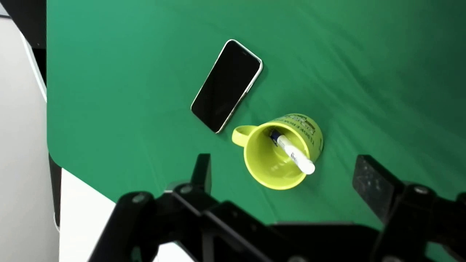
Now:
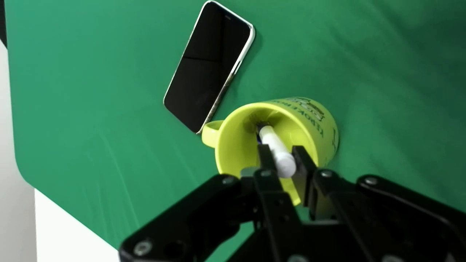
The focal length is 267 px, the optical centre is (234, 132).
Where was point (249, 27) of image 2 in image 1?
[259, 61]
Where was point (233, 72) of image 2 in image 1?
[245, 92]
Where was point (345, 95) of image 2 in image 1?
[321, 113]
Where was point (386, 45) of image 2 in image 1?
[347, 84]
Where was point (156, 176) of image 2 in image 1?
[181, 163]
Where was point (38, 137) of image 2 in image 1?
[73, 128]
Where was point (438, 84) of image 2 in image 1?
[377, 111]
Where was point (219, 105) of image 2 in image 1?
[234, 113]
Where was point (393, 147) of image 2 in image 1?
[349, 148]
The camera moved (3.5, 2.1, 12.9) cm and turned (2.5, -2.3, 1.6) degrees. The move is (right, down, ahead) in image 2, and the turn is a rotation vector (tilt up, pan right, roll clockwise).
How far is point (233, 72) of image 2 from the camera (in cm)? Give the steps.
Match in image 1: (245, 92)
Lens distortion: small
Corrected for the turn = (245, 92) rotated by (-2.5, 2.3, -1.6) degrees = (255, 103)
Shift in y = 103 - 72 = 31 px
Pixels from centre = 103 - 132 = -29 px
Depth = (focal length * move down - pixels from centre * move ahead) / shift = (267 * 2.1 - (-29) * 12.9) / 31 = (560.7 - (-374.1)) / 31 = 934.8 / 31 = 30.2 cm
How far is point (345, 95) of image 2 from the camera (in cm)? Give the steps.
Match in image 1: (321, 113)
Lens distortion: small
Corrected for the turn = (321, 113) rotated by (-2.5, 2.3, -1.6) degrees = (332, 122)
Shift in y = 122 - 95 = 27 px
Pixels from centre = 122 - 132 = -10 px
Depth = (focal length * move down - pixels from centre * move ahead) / shift = (267 * 2.1 - (-10) * 12.9) / 27 = (560.7 - (-129)) / 27 = 689.7 / 27 = 25.5 cm
